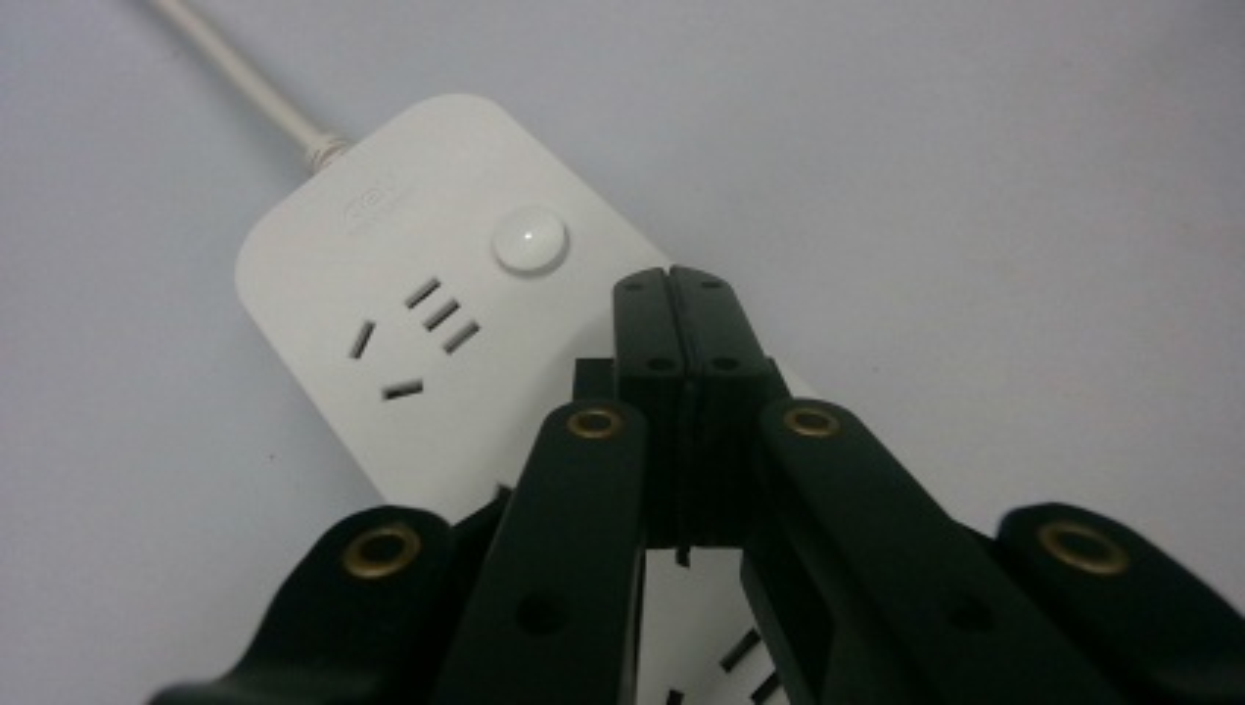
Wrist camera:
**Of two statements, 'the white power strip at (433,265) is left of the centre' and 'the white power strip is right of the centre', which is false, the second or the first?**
the second

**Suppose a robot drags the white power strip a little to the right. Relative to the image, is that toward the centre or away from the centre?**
toward the centre

